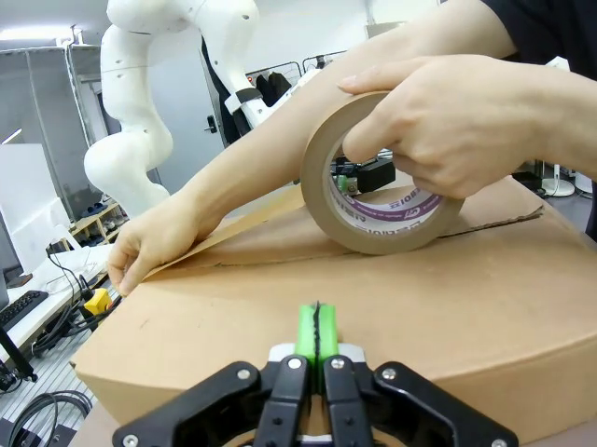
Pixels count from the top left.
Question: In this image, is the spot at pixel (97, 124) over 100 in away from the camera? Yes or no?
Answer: Yes

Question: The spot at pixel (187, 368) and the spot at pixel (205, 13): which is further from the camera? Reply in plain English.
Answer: I think the spot at pixel (205, 13).

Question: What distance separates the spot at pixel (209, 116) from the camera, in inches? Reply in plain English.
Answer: Maybe 140.7 in.

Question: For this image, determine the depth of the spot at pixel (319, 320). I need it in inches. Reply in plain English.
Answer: Somewhere near 5.5 in.

